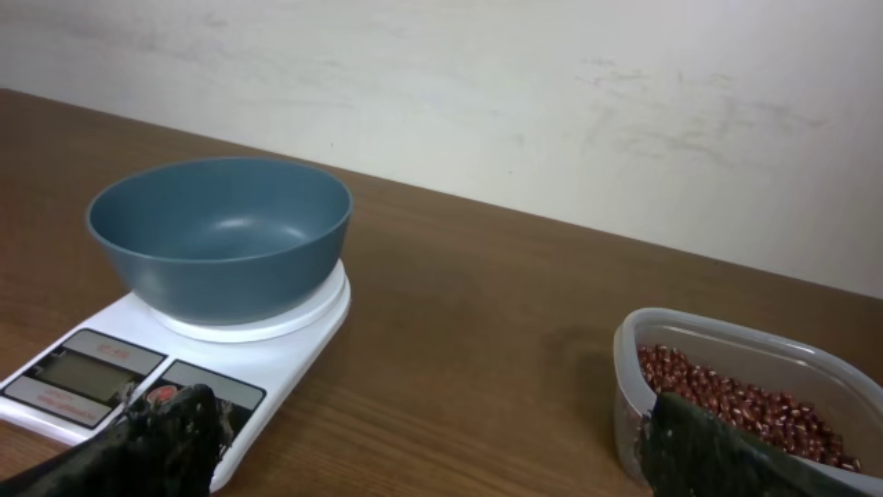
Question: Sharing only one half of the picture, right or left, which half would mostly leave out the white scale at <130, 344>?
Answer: right

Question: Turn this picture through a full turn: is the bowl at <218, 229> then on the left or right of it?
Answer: left

